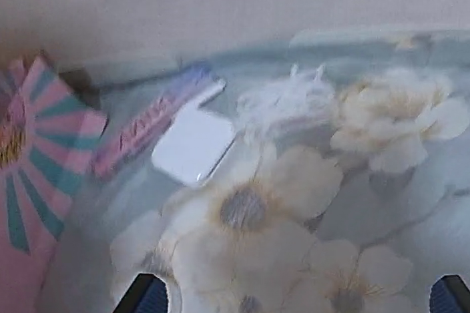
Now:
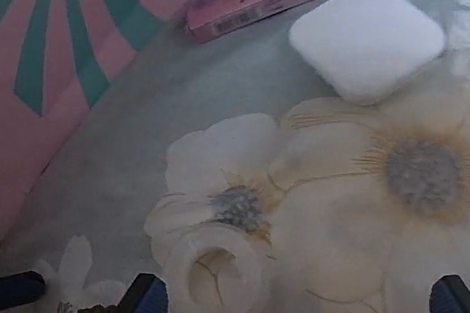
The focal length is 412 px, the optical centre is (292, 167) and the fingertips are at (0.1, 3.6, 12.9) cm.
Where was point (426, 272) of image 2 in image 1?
[255, 260]
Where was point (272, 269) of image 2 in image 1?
[178, 289]
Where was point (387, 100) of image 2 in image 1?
[213, 177]
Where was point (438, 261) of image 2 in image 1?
[260, 251]
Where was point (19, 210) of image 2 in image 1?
out of view
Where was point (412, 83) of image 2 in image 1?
[225, 160]
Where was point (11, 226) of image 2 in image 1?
out of view
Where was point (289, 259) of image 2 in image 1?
[184, 280]
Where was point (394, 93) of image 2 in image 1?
[216, 171]
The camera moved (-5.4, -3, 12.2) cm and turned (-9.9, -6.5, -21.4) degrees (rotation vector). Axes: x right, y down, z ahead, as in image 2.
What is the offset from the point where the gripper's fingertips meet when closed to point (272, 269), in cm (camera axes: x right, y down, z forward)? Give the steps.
Match in image 1: (178, 289)
Lens distortion: significant, but it mostly cancels in the depth
Without the rotation = (178, 289) rotated by (9.9, 6.5, 21.4) degrees = (207, 175)
Parallax in y = 175 - 269 = -94 px
Pixels from centre = 175 - 167 = 8 px
Depth = (focal length * move down - pixels from centre * move ahead) / parallax = (412 * (-3) - 8 * 12.2) / (-94) = (-1236 - 97.6) / (-94) = -1333.6 / (-94) = 14.2 cm
Right of the camera ~ -0.7 cm
Down from the camera ~ 3.7 cm
From the fingertips = (right, down, depth) - fingertips = (-0.7, 3.7, 14.2) - (0.1, 3.6, 12.9) = (-0.8, 0.1, 1.3) cm
Would closing now pinch that exact spot? maybe
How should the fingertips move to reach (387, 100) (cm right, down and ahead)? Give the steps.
Match in image 1: (213, 177)
Lens distortion: small
Without the rotation = (213, 177) rotated by (9.9, 6.5, 21.4) degrees = (274, 86)
Parallax in x = 274 - 387 = -113 px
Pixels from centre = 274 - 292 = -18 px
Depth = (focal length * move right - pixels from centre * move ahead) / parallax = (412 * (-5.4) - (-18) * 12.2) / (-113) = (-2224.8 - (-219.6)) / (-113) = -2005.2 / (-113) = 17.7 cm
Right of the camera = (x - centre x) * depth / focal length = (387 - 292) * 17.7 / 412 = 4.1 cm
Down from the camera = (y - centre y) * depth / focal length = (100 - 167) * 17.7 / 412 = -2.9 cm
From the fingertips = (right, down, depth) - fingertips = (4.1, -2.9, 17.7) - (0.1, 3.6, 12.9) = (4.0, -6.5, 4.8) cm
Would closing now pinch that exact spot? no
